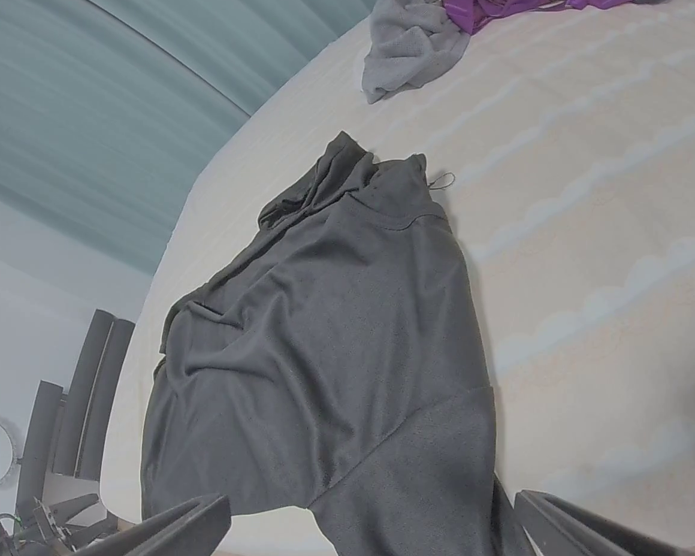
pixel <426, 322> distance from pixel <106, 450> (cm): 96
pixel <162, 230>/pixel <471, 428> farther from lens: pixel <162, 230>
depth reading for pixel <238, 123> (cm): 161
camera distance pixel <106, 450> minus pixel <426, 322> (cm): 46
depth reading for pixel <257, 332> (cm): 31
